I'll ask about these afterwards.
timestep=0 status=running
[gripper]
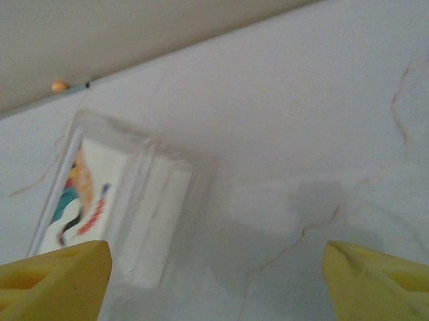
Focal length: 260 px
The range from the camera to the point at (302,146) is 136 millimeters.
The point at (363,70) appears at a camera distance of 132 millimeters.
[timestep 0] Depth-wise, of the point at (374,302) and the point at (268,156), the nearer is the point at (374,302).
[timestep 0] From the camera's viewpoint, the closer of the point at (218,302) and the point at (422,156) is the point at (422,156).
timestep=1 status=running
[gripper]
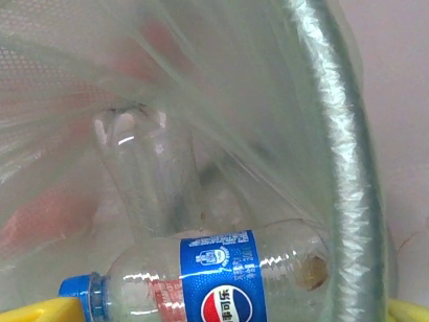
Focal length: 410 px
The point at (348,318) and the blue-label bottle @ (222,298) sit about 151 millimeters from each other.
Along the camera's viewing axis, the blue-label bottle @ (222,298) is 208 millimeters out.
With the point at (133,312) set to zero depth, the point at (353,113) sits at -150 millimeters.
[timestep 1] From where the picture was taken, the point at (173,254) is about 224 millimeters away.
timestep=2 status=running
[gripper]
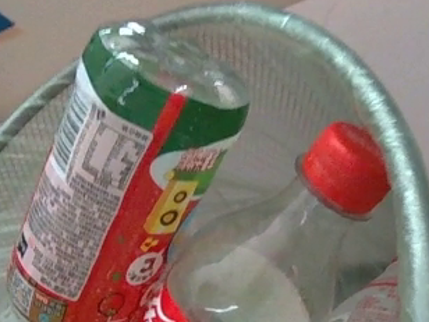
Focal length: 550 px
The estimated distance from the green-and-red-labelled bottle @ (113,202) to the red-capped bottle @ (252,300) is 58 millimeters.
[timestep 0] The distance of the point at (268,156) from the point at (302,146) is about 18 millimeters.
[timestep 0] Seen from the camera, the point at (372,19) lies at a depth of 133 millimeters.
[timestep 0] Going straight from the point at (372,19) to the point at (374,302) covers 134 millimeters.
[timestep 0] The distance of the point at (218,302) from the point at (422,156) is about 122 millimeters.
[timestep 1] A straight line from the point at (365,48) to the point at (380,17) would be 31 millimeters long.
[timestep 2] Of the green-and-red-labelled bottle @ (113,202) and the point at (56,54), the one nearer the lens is the green-and-red-labelled bottle @ (113,202).
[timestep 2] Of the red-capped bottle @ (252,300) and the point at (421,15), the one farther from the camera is the point at (421,15).
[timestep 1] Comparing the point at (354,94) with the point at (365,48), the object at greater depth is the point at (365,48).
